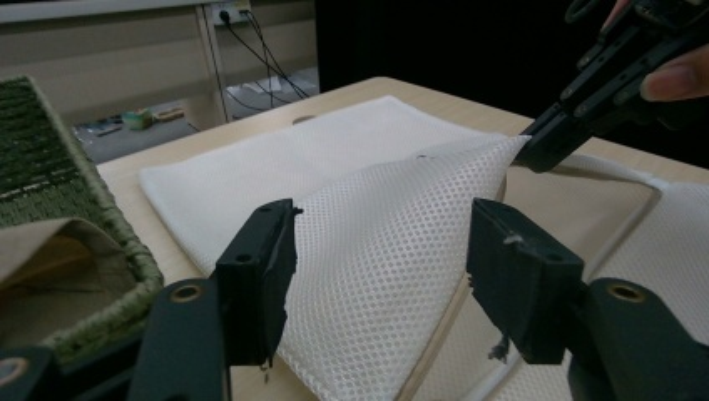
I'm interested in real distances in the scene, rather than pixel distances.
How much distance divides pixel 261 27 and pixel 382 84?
138.3 cm

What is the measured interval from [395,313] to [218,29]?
1817 mm

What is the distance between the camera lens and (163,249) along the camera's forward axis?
31.5 cm

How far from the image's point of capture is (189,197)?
37.2 cm

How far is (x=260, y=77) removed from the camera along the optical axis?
1.900 m

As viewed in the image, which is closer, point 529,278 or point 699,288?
point 529,278

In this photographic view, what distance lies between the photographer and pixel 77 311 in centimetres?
25.6

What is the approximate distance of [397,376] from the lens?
0.571 ft

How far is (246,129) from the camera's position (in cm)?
52.3

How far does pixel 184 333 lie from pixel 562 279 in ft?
0.226

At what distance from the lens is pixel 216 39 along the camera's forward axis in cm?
165.5

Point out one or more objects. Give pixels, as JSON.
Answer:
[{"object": "raised mesh", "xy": [385, 208]}]

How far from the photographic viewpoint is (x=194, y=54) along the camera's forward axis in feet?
5.354

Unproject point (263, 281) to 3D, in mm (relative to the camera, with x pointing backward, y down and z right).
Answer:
(-74, 16, -19)

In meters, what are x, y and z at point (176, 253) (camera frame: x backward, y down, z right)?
(-0.312, 0.045, -0.154)

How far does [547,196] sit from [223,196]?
13.05 inches

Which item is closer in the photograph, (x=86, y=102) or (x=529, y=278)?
(x=529, y=278)

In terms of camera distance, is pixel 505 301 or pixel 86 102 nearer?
pixel 505 301
